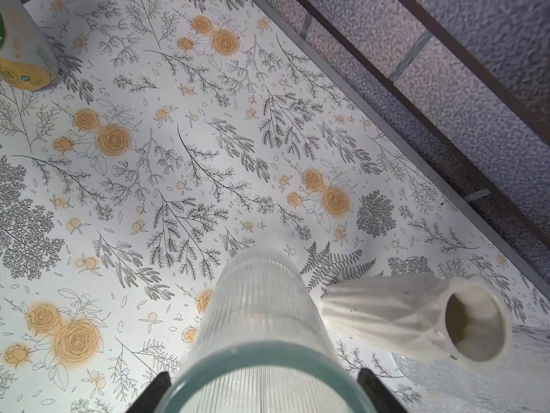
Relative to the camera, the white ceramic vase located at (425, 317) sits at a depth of 6.4 inches.
